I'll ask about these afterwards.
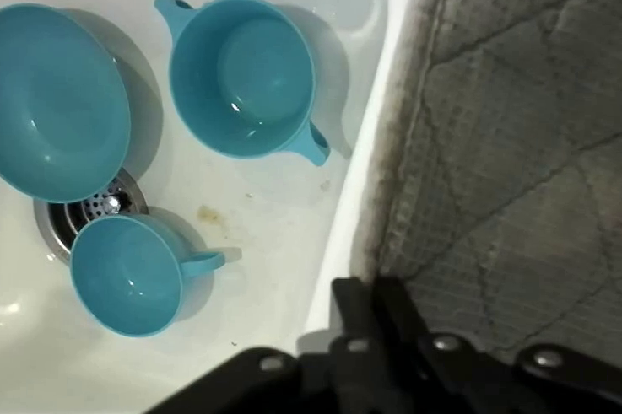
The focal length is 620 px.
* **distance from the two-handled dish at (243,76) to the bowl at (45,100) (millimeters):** 165
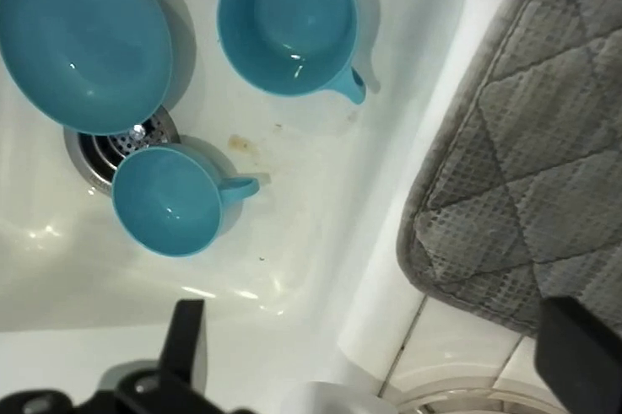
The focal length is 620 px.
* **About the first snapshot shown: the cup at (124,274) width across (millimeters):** 98
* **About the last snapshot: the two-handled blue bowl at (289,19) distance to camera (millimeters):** 453
